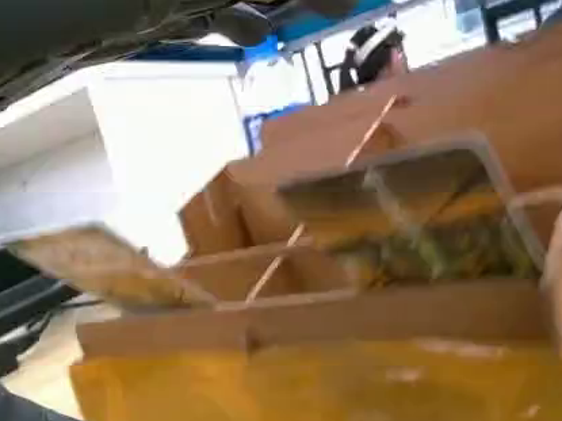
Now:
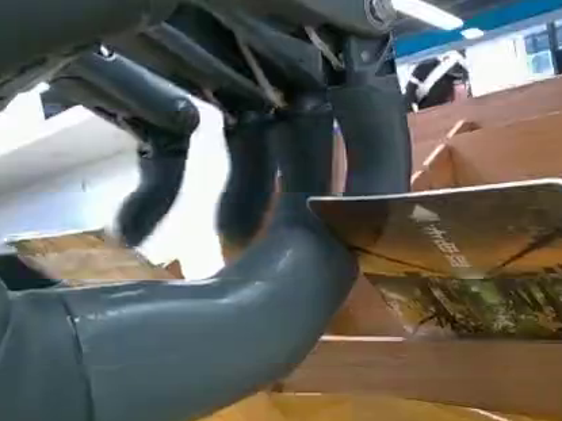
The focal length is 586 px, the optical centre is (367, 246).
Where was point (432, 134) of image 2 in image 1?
[369, 111]
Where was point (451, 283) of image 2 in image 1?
[393, 240]
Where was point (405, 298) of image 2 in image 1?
[357, 256]
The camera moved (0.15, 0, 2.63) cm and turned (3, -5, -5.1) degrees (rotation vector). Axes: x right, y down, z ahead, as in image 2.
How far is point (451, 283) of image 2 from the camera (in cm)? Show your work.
In image 1: (393, 240)
Lens distortion: small
With the camera's turn undone = (393, 240) rotated by (-3, 5, 5.1) degrees = (444, 275)
Disparity in y = 275 - 283 = -8 px, too small to triangulate
Depth by eye ≈ 10.9 cm
